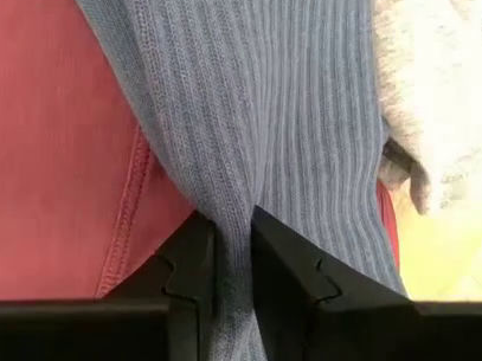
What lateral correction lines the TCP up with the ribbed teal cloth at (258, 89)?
right 0.8 centimetres
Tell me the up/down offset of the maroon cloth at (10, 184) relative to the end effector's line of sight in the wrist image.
up 1.2 centimetres
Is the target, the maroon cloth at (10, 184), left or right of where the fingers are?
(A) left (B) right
A
